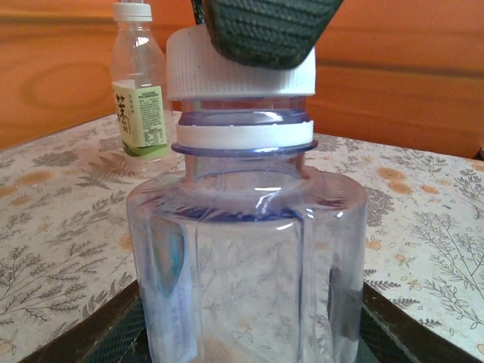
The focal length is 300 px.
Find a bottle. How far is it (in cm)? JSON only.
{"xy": [249, 249], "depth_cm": 6.4}
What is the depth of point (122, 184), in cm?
37.3
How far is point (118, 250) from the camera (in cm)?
26.8
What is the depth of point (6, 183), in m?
0.368
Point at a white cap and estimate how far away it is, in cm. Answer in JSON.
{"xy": [137, 15], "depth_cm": 31.1}
